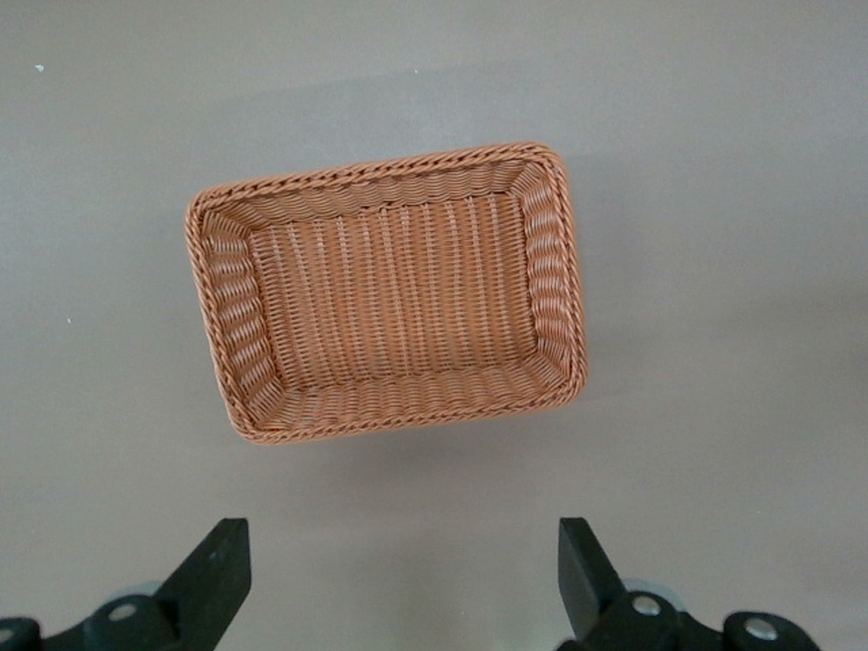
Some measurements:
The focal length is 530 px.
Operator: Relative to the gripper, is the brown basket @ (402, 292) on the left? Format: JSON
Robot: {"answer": true}
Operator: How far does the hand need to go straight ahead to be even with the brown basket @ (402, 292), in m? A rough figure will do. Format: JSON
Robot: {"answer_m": 0.37}
